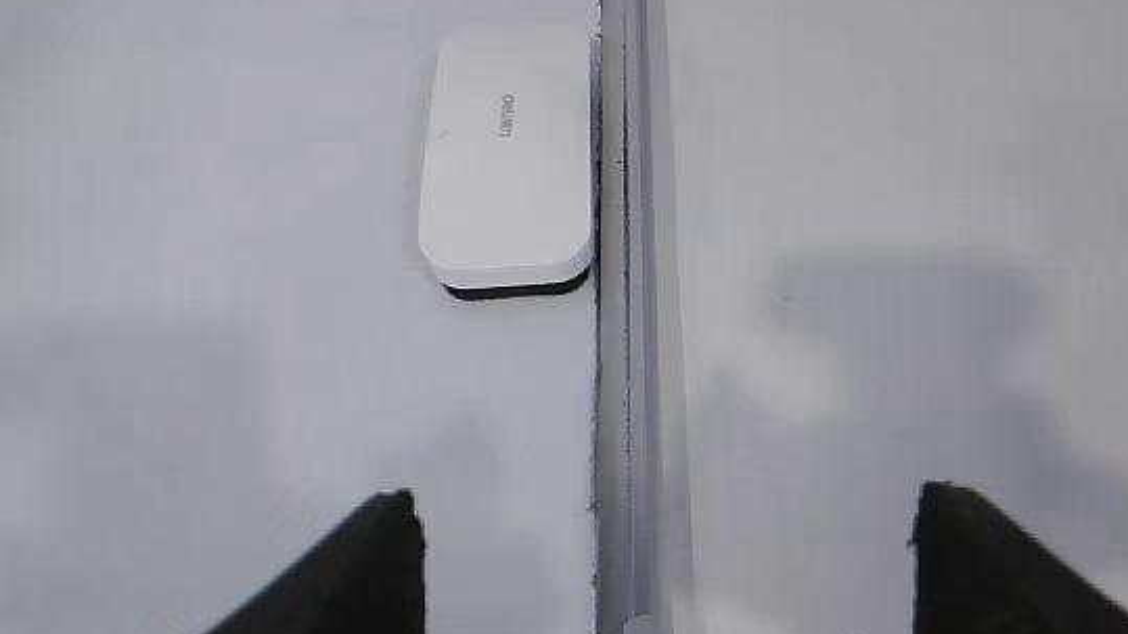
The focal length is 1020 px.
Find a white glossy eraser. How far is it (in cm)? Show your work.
Position in the image: (505, 197)
Edges: (425, 160), (591, 160)
Apparent span = 591 - 425 = 166 px
True span ~ 6.4 cm
Distance from the camera = focal length * true span / apparent span = 1020 * 6.4 / 166 = 39.3 cm
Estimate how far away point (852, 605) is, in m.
0.32
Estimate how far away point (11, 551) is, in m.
0.33
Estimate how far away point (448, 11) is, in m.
0.49
